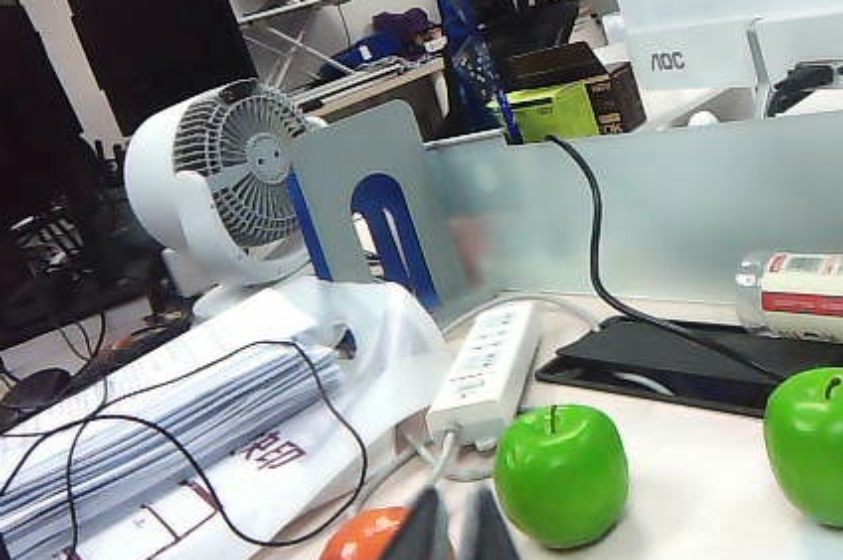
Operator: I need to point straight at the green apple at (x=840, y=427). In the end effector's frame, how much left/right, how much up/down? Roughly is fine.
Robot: 15 centimetres right and 28 centimetres down
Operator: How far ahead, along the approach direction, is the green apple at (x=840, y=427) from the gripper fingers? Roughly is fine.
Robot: Approximately 26 centimetres
